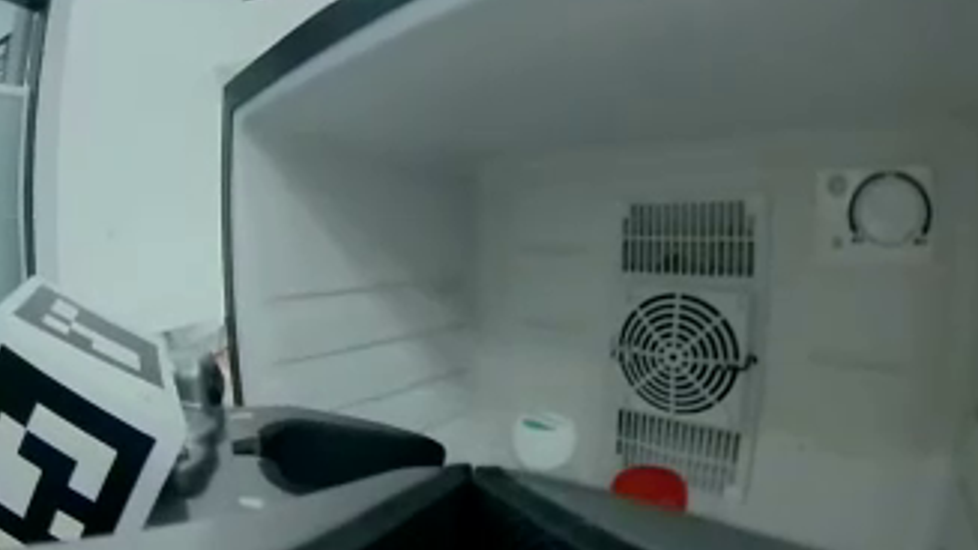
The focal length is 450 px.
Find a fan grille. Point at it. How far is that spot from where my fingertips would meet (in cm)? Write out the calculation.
Where the fingertips would meet: at (453, 456), depth ≈ 10.7 cm
Fan grille: at (674, 351), depth ≈ 27.4 cm
Ahead = object depth − fingertip depth = 27.4 − 10.7 = 16.7 cm
Right of the fingertips ≈ 13.2 cm
Down from the fingertips ≈ 1.5 cm
Distance = √(ahead² + right² + down²) = √(16.7² + 13.2² + 1.5²) = 21.3 cm
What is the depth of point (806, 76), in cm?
14.6
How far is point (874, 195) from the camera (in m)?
0.20
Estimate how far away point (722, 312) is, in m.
0.26
